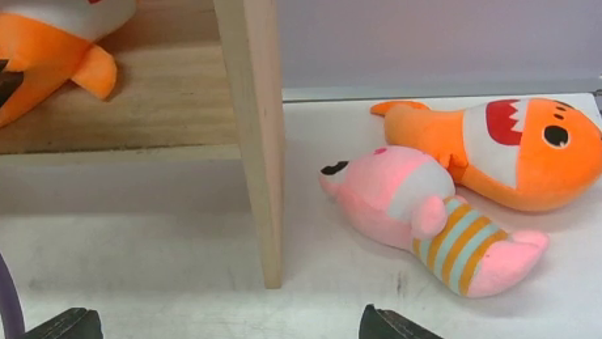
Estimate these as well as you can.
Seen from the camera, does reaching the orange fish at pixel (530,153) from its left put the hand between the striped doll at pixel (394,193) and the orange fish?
Yes
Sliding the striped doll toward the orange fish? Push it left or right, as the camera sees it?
Right
